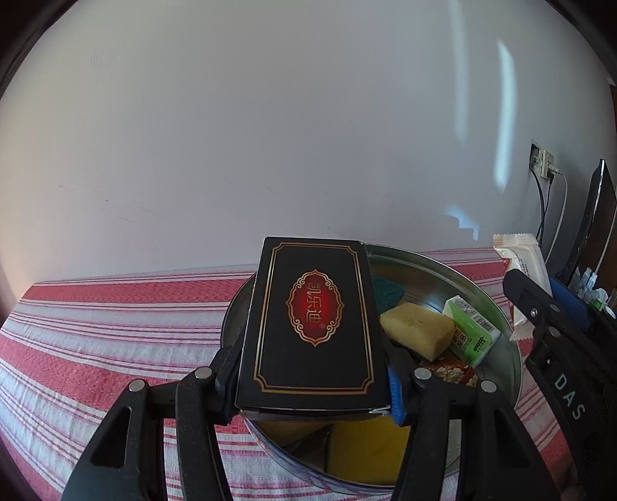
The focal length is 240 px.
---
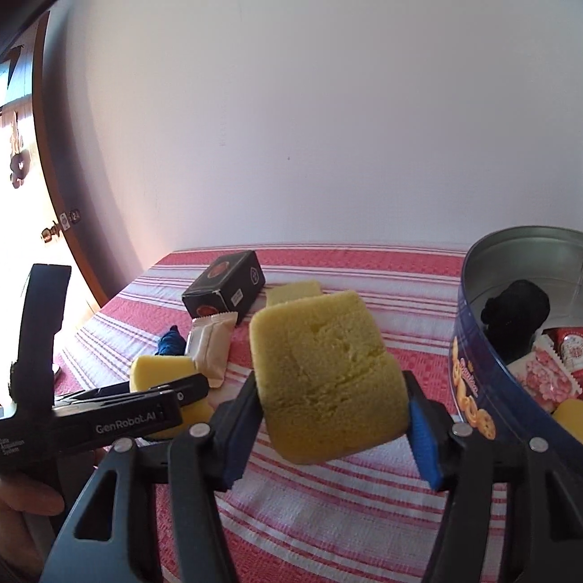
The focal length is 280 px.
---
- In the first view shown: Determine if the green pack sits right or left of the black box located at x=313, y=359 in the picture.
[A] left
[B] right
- B
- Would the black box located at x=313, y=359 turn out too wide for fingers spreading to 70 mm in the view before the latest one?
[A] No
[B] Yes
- A
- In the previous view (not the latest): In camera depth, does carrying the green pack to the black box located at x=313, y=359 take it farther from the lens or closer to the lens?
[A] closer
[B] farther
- A
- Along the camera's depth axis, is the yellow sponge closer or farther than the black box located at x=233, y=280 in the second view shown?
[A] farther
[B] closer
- B
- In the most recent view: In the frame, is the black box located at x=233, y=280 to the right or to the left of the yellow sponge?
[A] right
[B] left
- B
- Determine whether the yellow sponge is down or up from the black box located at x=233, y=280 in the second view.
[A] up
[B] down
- B
